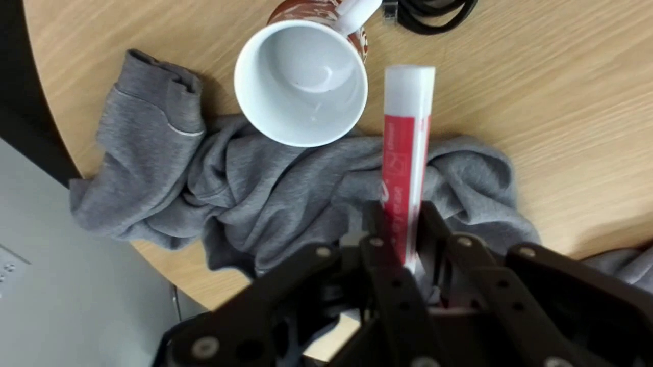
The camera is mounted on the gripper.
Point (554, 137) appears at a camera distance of thirty-six centimetres.
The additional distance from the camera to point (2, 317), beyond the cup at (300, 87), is seventy-seven centimetres.
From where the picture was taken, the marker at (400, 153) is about fifteen centimetres away.
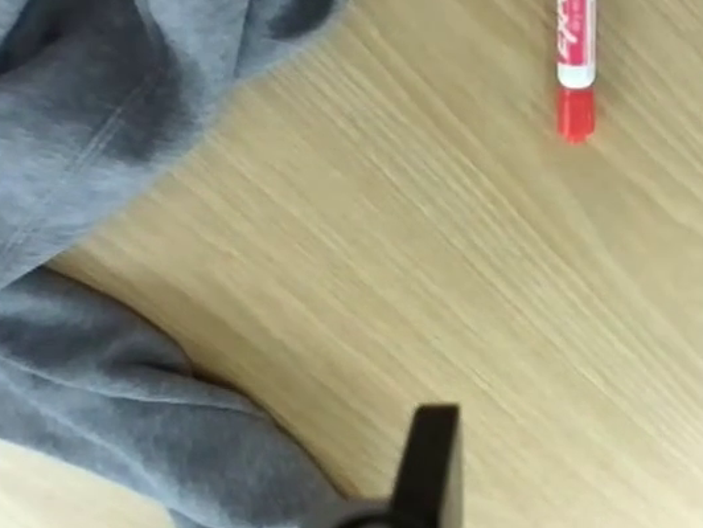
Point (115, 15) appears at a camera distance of forty-three centimetres.
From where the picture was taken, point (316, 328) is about fifty-four centimetres away.
